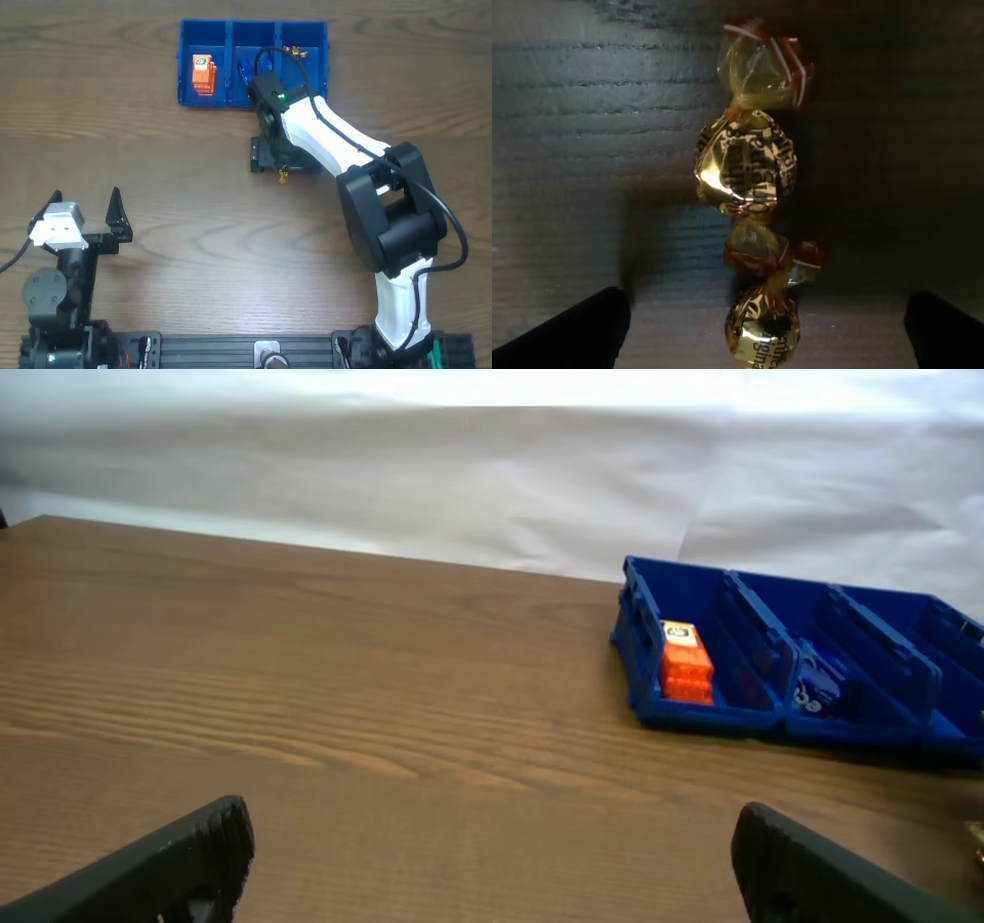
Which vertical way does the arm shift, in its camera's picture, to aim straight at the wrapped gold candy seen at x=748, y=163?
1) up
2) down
1
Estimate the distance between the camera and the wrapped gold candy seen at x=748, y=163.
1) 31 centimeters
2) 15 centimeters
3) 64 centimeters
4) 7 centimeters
4
